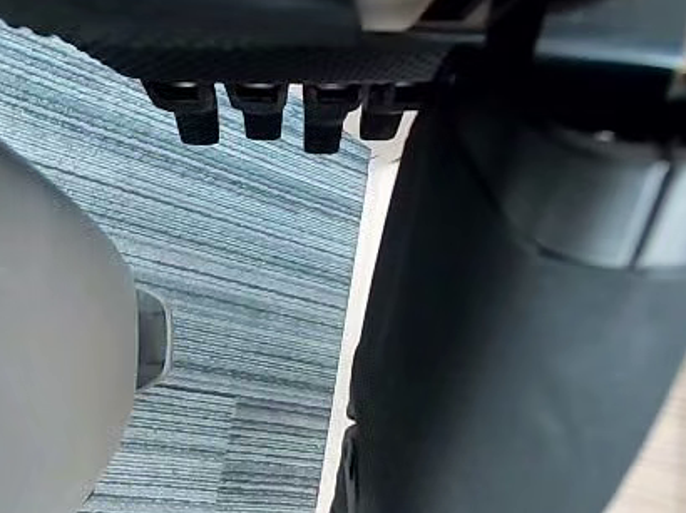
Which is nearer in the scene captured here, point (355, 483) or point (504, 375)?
point (504, 375)

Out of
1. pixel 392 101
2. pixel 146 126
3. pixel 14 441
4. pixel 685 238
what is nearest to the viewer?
pixel 685 238

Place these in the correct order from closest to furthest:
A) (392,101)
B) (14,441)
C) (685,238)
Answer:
(685,238)
(14,441)
(392,101)

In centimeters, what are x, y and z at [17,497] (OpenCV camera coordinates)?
(-4.7, 3.5, 7.0)

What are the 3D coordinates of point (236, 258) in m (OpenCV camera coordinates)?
(-0.120, 0.001, 0.555)

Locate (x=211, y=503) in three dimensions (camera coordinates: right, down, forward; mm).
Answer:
(-135, 254, 514)

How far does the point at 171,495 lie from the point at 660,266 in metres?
0.54

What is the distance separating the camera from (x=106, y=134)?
0.49 metres

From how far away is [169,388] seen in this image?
501mm

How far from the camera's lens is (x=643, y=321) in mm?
48

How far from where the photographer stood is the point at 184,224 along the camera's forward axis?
52.6 centimetres

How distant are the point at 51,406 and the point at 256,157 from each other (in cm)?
52.8

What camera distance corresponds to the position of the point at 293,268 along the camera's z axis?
0.59 meters

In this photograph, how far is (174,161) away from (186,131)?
1.327 feet

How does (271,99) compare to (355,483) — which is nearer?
(355,483)

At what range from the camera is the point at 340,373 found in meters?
0.61

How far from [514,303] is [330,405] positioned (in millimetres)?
583

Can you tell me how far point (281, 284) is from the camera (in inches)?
22.94

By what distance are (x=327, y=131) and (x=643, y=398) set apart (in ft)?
0.39

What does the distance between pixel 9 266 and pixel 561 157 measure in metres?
0.07

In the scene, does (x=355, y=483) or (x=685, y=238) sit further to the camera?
(x=355, y=483)

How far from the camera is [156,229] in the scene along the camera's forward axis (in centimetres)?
50.9

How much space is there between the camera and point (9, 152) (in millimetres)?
73
